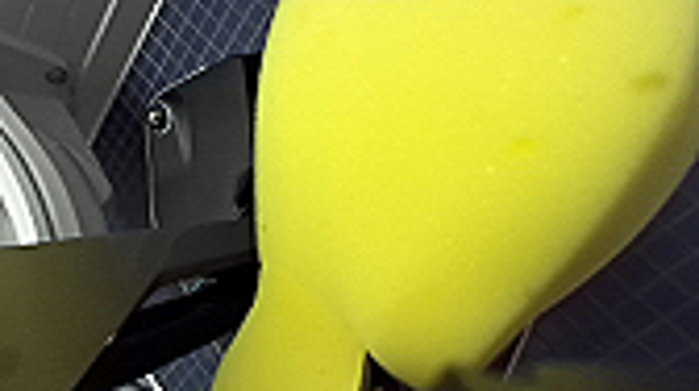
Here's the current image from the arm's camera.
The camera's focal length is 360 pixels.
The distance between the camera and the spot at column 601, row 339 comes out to 56.5 centimetres.
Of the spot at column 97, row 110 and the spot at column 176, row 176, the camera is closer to the spot at column 176, row 176.
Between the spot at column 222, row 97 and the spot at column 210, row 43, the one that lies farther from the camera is the spot at column 210, row 43.
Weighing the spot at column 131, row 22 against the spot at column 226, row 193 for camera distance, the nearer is the spot at column 226, row 193.
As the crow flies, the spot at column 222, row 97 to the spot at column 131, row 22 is 62.5 centimetres.
